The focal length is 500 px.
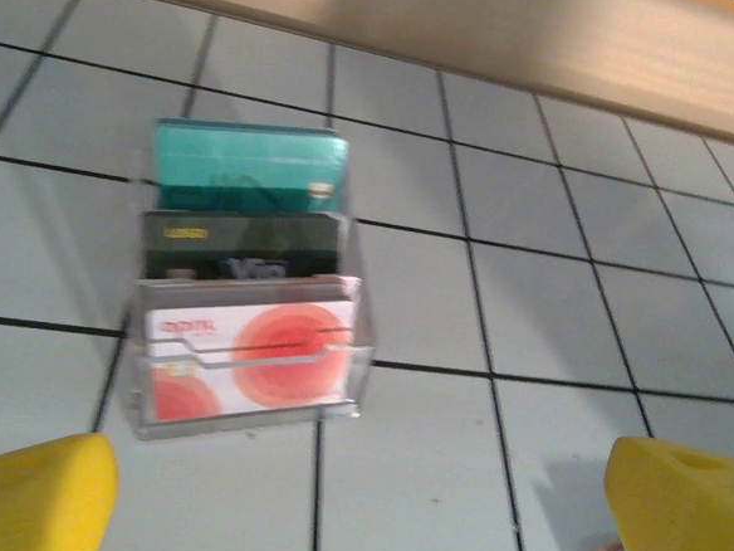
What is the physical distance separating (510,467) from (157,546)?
0.171 m

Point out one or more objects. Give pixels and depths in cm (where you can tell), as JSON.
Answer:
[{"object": "teal card", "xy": [249, 164], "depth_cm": 23.8}, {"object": "clear stand", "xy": [249, 352]}]

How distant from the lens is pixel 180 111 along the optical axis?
33.4 centimetres

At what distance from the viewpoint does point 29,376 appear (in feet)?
0.708

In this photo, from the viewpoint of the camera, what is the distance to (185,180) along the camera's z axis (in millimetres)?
231

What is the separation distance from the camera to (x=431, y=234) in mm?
337

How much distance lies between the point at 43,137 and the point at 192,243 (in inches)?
6.05

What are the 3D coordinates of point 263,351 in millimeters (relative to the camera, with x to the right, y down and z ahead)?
(-45, 33, 217)

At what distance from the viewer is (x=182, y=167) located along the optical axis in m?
0.228

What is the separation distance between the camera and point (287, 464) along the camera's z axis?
0.745ft

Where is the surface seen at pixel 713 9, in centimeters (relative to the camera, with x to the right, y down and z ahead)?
(31.6, -24.3, 46.2)

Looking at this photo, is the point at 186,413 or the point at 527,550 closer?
the point at 186,413

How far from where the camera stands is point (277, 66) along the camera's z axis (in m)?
0.393

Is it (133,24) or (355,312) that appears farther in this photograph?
(133,24)

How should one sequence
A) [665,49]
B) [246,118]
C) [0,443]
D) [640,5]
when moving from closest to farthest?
[0,443] → [246,118] → [640,5] → [665,49]

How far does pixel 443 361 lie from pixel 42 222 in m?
0.232

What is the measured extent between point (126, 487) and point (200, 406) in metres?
0.043

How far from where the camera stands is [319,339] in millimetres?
223
